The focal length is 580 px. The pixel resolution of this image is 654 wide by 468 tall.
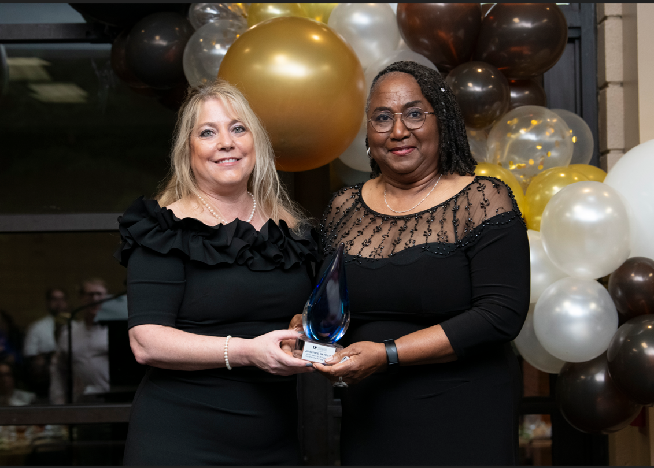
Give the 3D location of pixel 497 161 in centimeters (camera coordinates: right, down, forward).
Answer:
(69, -29, 237)

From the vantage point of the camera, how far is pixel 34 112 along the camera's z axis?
3.36m

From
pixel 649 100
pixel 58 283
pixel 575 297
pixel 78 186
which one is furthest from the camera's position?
pixel 58 283

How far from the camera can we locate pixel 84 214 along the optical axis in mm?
3043

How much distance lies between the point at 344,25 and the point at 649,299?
5.07ft

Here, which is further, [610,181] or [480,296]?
[610,181]

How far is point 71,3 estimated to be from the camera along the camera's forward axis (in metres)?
2.55

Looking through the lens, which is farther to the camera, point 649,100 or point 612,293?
point 649,100

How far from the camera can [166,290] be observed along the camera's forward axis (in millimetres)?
1468

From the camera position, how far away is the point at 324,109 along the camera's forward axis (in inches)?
81.7

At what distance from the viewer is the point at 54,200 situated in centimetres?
326

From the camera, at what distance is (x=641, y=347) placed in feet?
6.10

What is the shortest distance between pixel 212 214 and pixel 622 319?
4.87ft

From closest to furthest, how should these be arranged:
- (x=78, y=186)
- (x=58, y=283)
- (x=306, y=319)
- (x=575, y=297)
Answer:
1. (x=306, y=319)
2. (x=575, y=297)
3. (x=78, y=186)
4. (x=58, y=283)

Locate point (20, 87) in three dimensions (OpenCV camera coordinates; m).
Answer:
(-1.74, -0.83, 3.33)

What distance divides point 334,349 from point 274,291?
26 cm

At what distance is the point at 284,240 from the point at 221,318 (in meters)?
0.28

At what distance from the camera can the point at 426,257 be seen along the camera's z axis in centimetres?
152

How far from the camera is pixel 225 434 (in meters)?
1.51

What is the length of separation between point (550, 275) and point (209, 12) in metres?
1.78

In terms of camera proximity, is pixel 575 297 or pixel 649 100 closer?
pixel 575 297

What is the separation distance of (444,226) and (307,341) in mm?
483

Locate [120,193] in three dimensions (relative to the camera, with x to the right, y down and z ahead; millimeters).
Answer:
(-1160, -226, 3285)
